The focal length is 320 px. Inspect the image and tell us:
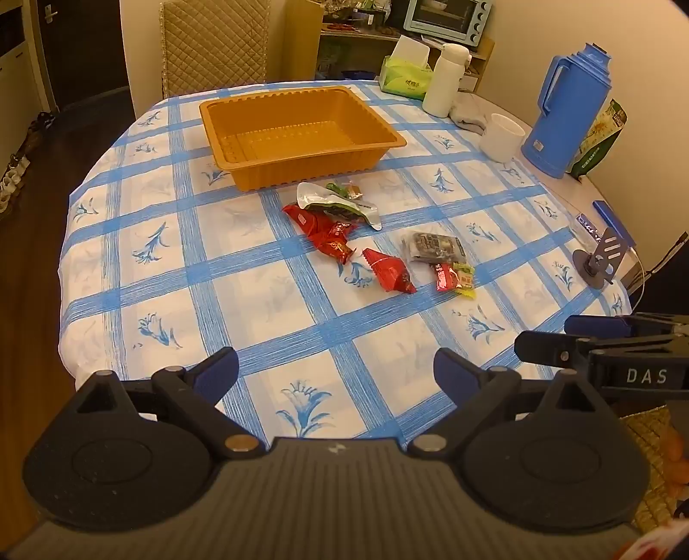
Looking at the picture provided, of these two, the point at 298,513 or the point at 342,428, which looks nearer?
the point at 298,513

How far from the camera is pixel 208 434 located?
0.200 feet

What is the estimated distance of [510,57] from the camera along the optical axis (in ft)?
3.600

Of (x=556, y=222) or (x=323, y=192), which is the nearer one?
(x=323, y=192)

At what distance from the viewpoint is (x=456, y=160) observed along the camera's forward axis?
56.6 cm

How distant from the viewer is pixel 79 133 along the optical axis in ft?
5.596

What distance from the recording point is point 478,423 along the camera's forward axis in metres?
0.065

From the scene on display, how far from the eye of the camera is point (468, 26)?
1.106 meters

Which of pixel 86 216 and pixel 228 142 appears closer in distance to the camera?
pixel 86 216

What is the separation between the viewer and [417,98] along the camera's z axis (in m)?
0.718

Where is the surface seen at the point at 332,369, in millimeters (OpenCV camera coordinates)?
(-4, 94, 302)

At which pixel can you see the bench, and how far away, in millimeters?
(129, 267), 328 millimeters

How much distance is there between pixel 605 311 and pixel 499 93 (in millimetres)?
1311

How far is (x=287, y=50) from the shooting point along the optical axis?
46.56 inches

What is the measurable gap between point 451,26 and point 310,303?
1514mm

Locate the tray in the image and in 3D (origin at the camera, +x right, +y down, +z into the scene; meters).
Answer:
(297, 134), at (-0.069, -0.245, 0.528)

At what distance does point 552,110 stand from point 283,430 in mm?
803

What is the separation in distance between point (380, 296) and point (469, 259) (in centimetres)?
15.2

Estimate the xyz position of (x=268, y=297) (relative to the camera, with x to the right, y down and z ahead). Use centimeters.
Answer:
(-7.2, 2.6, 33.7)
